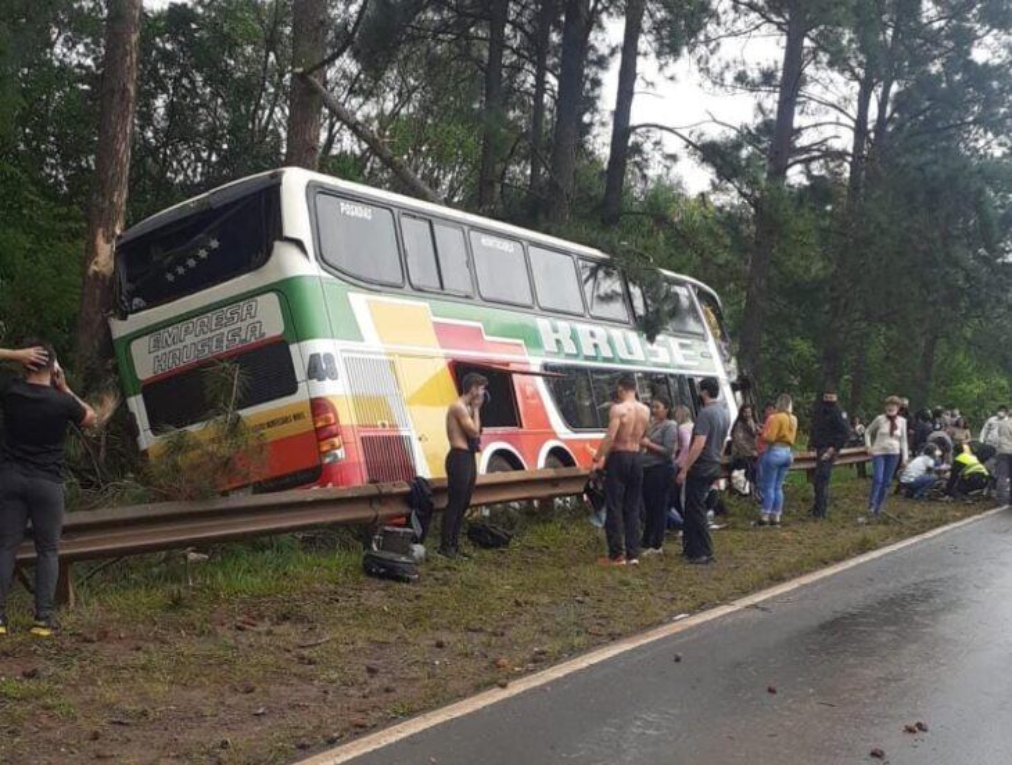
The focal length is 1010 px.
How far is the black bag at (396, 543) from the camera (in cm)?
813.3
